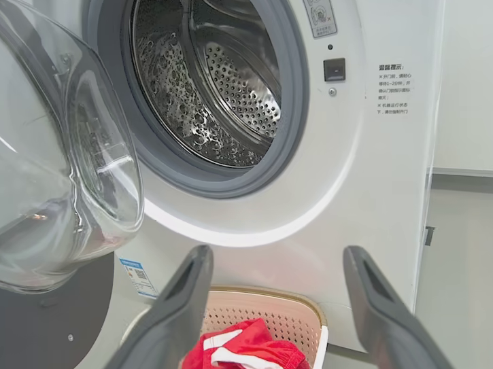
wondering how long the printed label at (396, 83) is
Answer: 43 millimetres
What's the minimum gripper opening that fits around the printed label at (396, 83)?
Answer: 30 millimetres
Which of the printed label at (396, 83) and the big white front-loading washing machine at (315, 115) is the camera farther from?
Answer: the big white front-loading washing machine
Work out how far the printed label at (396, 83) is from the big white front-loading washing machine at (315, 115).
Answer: 91 millimetres
